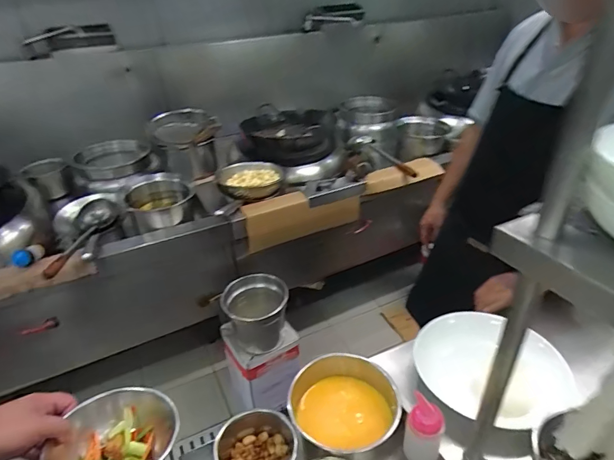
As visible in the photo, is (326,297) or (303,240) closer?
(303,240)

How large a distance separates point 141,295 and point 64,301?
0.25m

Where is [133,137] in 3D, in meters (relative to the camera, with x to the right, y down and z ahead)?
(-0.863, -0.455, 2.012)

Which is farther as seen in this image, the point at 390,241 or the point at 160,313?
the point at 390,241

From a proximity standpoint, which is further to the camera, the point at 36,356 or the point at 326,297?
the point at 326,297

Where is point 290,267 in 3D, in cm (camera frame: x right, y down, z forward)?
(-7.4, 16.9, 178.6)

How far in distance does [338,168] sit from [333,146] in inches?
4.19

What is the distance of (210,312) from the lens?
1.66 m

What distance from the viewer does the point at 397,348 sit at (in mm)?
812

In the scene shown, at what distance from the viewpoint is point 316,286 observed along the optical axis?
1.89 metres

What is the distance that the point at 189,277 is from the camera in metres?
1.54

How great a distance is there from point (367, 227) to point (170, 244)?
0.89 m

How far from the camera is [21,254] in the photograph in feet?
4.07

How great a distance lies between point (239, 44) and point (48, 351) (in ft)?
5.57

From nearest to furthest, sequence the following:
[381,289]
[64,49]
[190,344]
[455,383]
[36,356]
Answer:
[455,383]
[36,356]
[64,49]
[190,344]
[381,289]

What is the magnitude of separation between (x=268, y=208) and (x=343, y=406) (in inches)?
37.39

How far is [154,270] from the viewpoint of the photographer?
4.722ft

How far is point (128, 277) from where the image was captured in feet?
4.61

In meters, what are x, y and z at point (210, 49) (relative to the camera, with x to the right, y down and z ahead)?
(-0.482, -0.895, 2.037)

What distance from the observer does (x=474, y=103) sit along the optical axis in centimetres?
120.6

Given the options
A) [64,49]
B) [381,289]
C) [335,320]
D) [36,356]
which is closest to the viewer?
[36,356]

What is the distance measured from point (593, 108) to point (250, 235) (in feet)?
4.25

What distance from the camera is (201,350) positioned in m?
2.02
